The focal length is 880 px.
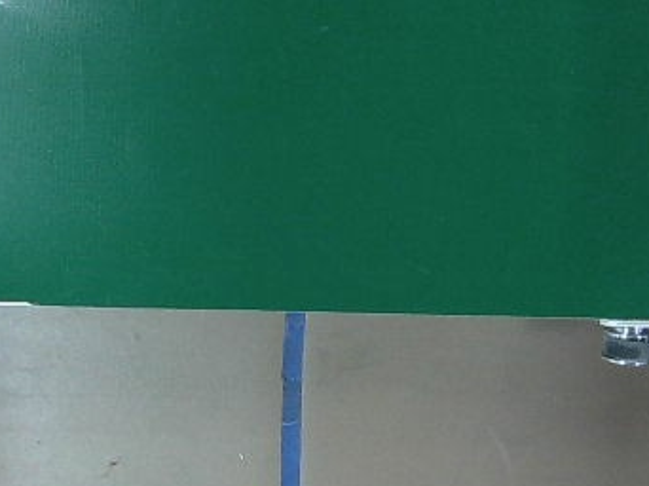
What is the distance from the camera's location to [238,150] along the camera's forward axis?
0.36 meters

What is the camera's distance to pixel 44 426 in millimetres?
449

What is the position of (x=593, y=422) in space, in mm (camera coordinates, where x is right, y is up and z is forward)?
(137, -92, 451)

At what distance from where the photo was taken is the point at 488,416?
0.45 meters

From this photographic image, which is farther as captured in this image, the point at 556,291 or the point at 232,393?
the point at 232,393

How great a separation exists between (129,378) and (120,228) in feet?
0.37

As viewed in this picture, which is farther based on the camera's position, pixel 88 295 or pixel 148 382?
pixel 148 382

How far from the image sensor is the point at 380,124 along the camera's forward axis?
35.8 cm

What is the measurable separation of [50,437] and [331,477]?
148 mm

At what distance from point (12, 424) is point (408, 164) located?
25.0cm

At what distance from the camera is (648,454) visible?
454 mm

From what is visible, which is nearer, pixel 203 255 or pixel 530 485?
pixel 203 255

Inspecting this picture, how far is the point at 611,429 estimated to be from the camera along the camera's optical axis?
1.483ft

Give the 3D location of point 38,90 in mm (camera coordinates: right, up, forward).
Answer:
(-116, 62, 355)

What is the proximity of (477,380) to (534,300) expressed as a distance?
93 millimetres

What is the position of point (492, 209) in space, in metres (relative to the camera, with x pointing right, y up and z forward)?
(0.069, 0.014, 0.363)

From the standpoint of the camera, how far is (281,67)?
35.4 centimetres

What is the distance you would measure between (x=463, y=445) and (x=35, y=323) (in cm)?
22.8

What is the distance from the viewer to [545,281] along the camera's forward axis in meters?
0.37

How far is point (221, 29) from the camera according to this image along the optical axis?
13.85 inches

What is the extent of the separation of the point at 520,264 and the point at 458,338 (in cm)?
8.9
